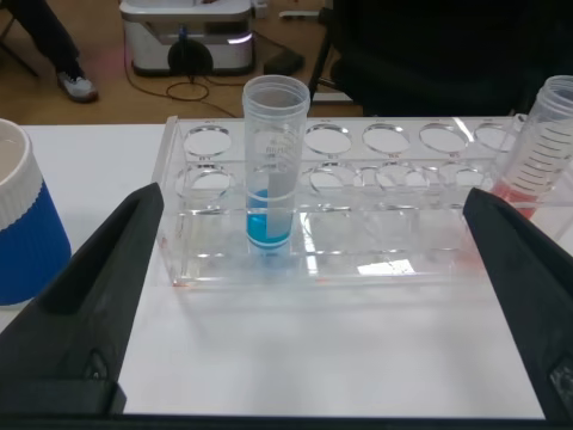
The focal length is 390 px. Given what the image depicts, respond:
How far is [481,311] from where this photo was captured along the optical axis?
237 mm

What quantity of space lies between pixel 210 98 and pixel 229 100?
8.7cm

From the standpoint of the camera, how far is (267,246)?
22.8 centimetres

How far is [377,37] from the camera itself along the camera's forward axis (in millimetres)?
842

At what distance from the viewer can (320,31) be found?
89.73 inches

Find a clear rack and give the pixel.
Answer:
[383,244]

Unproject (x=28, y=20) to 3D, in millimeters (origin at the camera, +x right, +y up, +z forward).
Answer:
(-984, 739, 1433)

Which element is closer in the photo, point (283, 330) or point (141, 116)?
point (283, 330)

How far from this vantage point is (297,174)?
7.63 inches

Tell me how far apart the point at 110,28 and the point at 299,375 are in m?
2.471

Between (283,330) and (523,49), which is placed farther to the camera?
(523,49)

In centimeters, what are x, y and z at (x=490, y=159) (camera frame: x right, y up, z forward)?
(12.3, 3.4, 23.4)

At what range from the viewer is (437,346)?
0.726ft

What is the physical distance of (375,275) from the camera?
0.824 feet

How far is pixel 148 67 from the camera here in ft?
5.825

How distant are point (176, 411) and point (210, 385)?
0.81 inches

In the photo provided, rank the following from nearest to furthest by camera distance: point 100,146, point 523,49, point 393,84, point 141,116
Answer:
point 100,146, point 523,49, point 393,84, point 141,116

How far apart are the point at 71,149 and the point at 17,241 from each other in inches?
6.08
